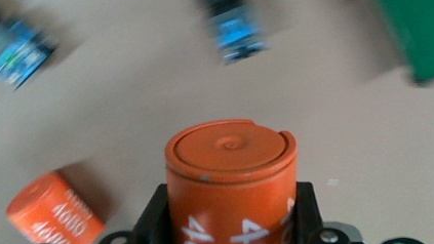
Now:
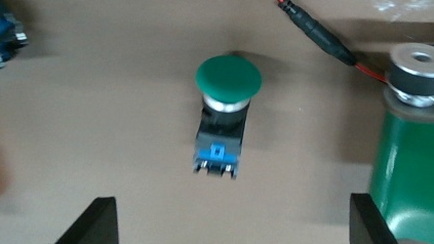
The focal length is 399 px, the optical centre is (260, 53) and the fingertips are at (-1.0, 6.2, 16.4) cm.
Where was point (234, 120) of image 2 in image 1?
out of view
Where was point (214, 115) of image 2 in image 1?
out of view
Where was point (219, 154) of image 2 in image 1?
[237, 29]
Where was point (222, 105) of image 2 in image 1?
out of view
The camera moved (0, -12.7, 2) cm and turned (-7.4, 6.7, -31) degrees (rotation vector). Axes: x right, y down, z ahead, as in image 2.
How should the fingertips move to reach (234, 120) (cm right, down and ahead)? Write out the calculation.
Match in image 1: out of view, so can't triangulate
Depth by eye ≈ 23.9 cm
Right of the camera = (x − centre x) × depth / focal length = (234 − 260) × 23.9 / 399 = -1.6 cm
Down from the camera = (y − centre y) × depth / focal length = (120 − 53) × 23.9 / 399 = 4.0 cm
From the fingertips = (right, down, depth) − fingertips = (-1.6, 4.0, 23.9) − (-1.0, 6.2, 16.4) = (-0.6, -2.2, 7.5) cm
Would the fingertips close on that exact spot? no
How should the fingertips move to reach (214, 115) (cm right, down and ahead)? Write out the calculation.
Match in image 1: out of view, so can't triangulate
Depth by eye ≈ 23.5 cm
Right of the camera = (x − centre x) × depth / focal length = (214 − 260) × 23.5 / 399 = -2.7 cm
Down from the camera = (y − centre y) × depth / focal length = (115 − 53) × 23.5 / 399 = 3.7 cm
From the fingertips = (right, down, depth) − fingertips = (-2.7, 3.7, 23.5) − (-1.0, 6.2, 16.4) = (-1.7, -2.5, 7.1) cm
Would the fingertips close on that exact spot? no
